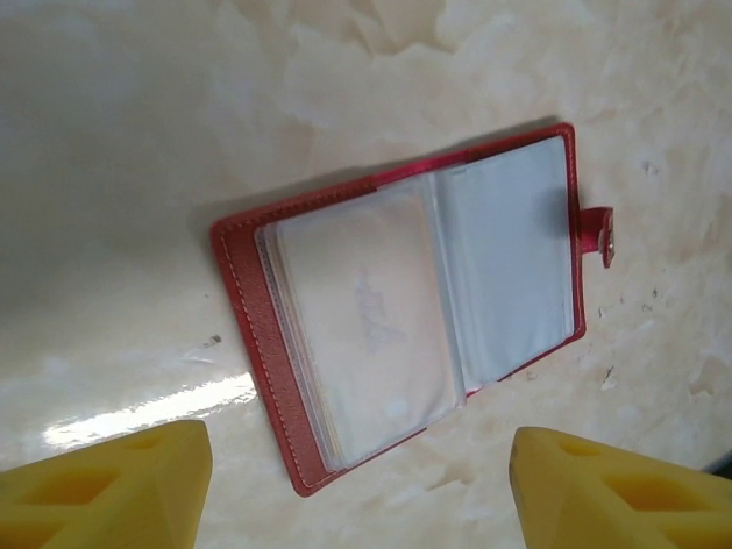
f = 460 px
[request] please estimate depth for the pocket seen at 511,265
Use millimeters. Roughly is fine. Leave out the unit.
[reply] 191
[request] In this picture, how far from the camera is point 411,460, in millimeters? Roughly is fine. Leave out the unit.
[reply] 195
[request] What's the z-distance of the table seen at 132,136 from the camera, in millimeters? Roughly is fine. Leave out the unit.
[reply] 126
[request] Nearer to camera: point 495,168, or point 336,90?
[reply] point 336,90
[request] Of point 109,468 and point 705,401, which lies nearer to the camera?
[reply] point 109,468
[request] Give me the depth of point 364,163. Use millimeters. Roughly is fine. Leave out the unit.
[reply] 161
